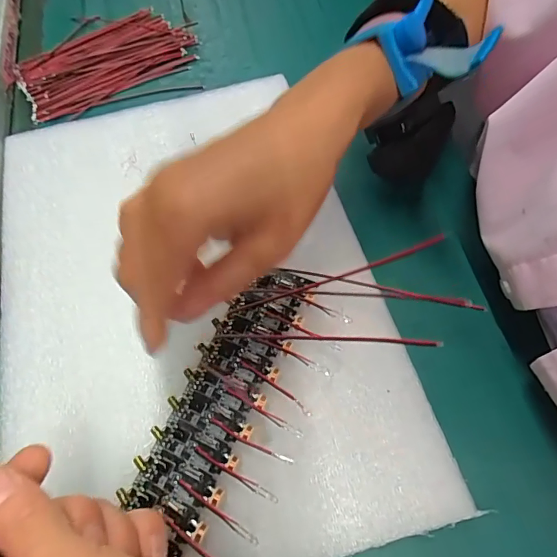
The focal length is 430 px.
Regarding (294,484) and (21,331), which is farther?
(21,331)

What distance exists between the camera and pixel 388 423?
218mm

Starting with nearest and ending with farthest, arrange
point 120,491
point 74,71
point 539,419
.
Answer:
point 120,491
point 539,419
point 74,71

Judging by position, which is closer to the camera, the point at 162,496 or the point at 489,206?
the point at 162,496

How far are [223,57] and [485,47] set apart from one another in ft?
0.825

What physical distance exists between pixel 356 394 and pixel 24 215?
0.242m

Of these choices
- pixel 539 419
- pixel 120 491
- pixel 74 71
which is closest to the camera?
pixel 120 491

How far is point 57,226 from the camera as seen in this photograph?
276 millimetres

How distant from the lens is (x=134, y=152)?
306 mm

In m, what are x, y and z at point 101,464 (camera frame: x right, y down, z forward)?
(-0.089, 0.093, 0.210)

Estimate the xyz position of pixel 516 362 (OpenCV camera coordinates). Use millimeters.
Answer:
(131, 47, 246)

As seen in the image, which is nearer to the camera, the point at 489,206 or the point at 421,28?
the point at 421,28

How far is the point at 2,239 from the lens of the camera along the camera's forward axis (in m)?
0.274

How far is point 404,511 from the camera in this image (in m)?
0.200

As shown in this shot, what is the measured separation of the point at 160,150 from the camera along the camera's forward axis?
308mm

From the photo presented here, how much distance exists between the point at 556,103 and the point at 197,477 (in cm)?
23.5

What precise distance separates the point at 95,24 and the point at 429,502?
17.99 inches

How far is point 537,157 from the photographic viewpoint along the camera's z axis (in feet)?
0.679

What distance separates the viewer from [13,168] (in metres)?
0.299

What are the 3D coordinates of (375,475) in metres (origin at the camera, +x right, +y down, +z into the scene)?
(0.046, 0.094, 0.208)

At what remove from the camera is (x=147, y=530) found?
158mm

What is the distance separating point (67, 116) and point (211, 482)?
0.300 m

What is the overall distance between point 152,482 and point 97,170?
0.208 meters
